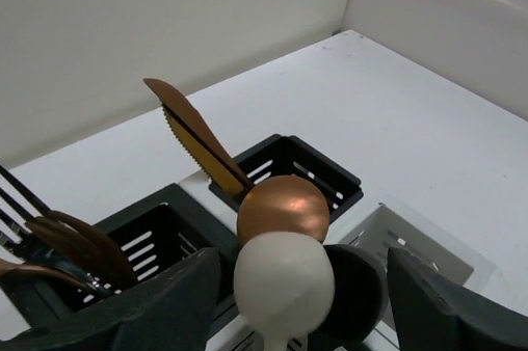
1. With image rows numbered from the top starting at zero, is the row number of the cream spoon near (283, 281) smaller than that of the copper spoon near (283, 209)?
no
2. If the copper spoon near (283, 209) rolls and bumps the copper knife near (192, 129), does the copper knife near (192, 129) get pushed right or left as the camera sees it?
left
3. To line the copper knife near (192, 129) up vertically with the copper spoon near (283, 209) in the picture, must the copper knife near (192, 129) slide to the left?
no
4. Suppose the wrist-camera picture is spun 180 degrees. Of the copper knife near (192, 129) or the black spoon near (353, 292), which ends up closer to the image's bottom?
the copper knife
